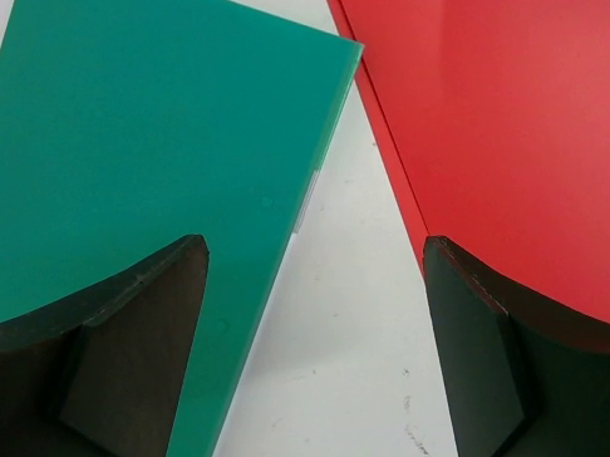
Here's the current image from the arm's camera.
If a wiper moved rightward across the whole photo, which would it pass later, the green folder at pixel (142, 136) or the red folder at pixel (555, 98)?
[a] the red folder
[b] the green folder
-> [a]
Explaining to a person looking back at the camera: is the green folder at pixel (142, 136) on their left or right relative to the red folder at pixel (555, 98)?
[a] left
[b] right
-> [b]
